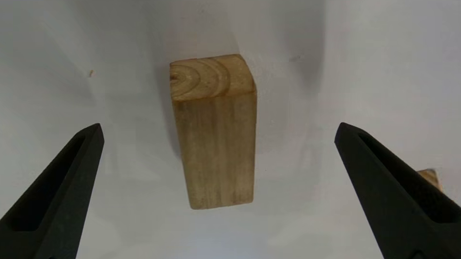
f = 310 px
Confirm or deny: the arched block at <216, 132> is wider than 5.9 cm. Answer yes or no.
No
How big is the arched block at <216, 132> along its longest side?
Estimated 64 mm.
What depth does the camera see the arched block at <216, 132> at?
113 mm, roughly.
